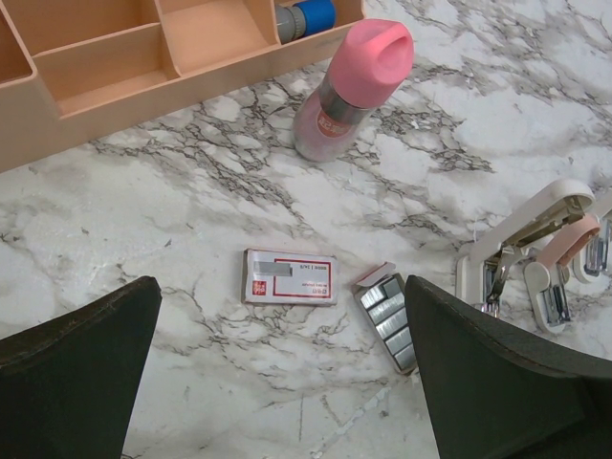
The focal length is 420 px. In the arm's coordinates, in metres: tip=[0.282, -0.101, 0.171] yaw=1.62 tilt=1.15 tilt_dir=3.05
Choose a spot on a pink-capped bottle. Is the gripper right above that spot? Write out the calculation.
Pink-capped bottle: at (372, 61)
Where the gripper would land: (223, 315)
Offset right in the picture ≈ 0.056 m
Offset up in the picture ≈ 0.125 m
Picture right, in the arm's axes = (cos(yaw), sin(yaw)) = (cos(1.62), sin(1.62)) = (-0.049, 0.999)
Picture up, in the arm's axes = (-sin(yaw), cos(yaw)) = (-0.999, -0.049)
Move = offset right · picture right + offset up · picture up = 0.056 · (-0.049, 0.999) + 0.125 · (-0.999, -0.049) = (-0.128, 0.050) m
Goal = tip + move = (0.282, -0.101) + (-0.128, 0.050) = (0.154, -0.051) m
Distance to move = √((-0.128)² + 0.050²) = 0.137 m
Lined up (within 0.02 m)? 0.137 ≥ 0.02, so no
